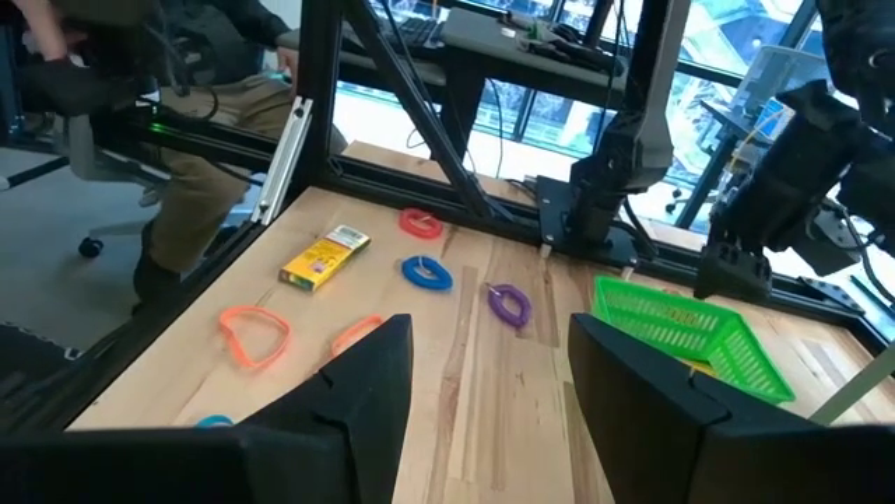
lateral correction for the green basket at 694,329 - Right.
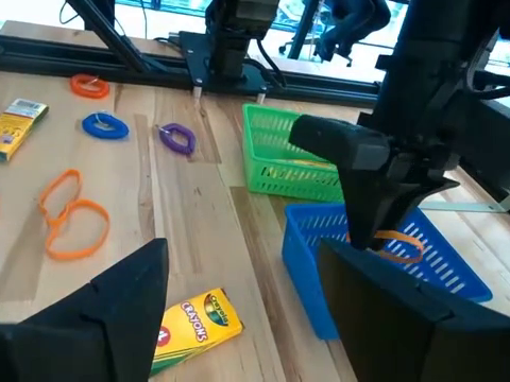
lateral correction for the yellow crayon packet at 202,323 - Left.
